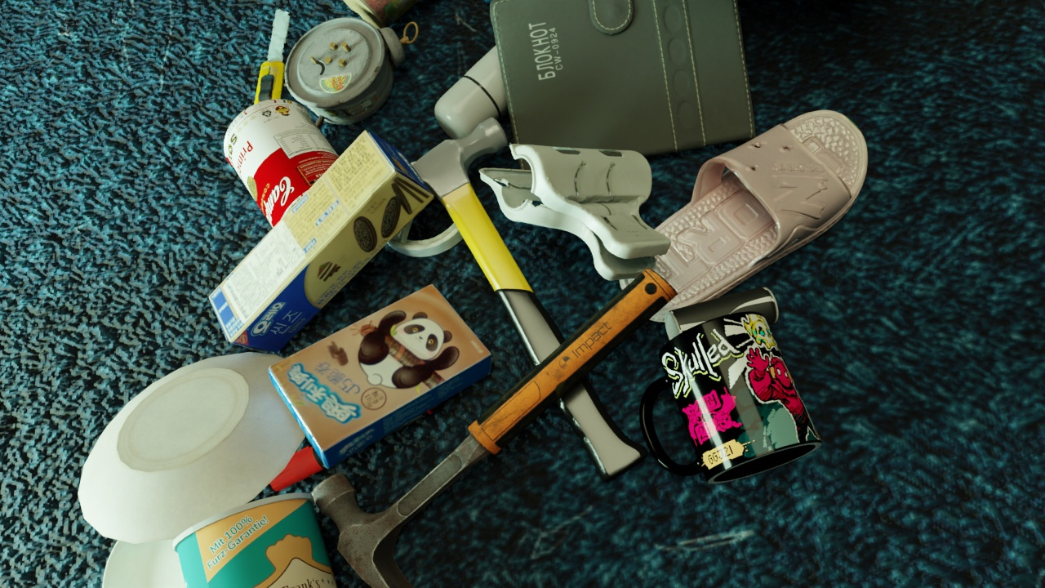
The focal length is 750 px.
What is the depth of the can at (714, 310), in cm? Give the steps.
Opposite edges: (664, 320), (777, 303)
Actual size: about 8.9 cm
Size in the image = sqrt((777 - 664)^2 + (320 - 303)^2) = 114 px
Distance from the camera = focal length * actual size / size in the image = 750 * 8.9 / 114 = 58.6 cm
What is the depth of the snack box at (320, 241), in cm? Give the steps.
Opposite edges: (406, 159), (227, 339)
Actual size: about 21.4 cm
Size in the image = sqrt((406 - 227)^2 + (339 - 159)^2) = 254 px
Distance from the camera = focal length * actual size / size in the image = 750 * 21.4 / 254 = 63.2 cm
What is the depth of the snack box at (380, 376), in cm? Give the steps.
Opposite edges: (296, 422), (467, 324)
Actual size: about 15.5 cm
Size in the image = sqrt((467 - 296)^2 + (422 - 324)^2) = 197 px
Distance from the camera = focal length * actual size / size in the image = 750 * 15.5 / 197 = 59.0 cm
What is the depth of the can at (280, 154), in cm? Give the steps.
Opposite edges: (249, 106), (305, 191)
Actual size: about 9.3 cm
Size in the image = sqrt((305 - 249)^2 + (191 - 106)^2) = 102 px
Distance from the camera = focal length * actual size / size in the image = 750 * 9.3 / 102 = 68.4 cm
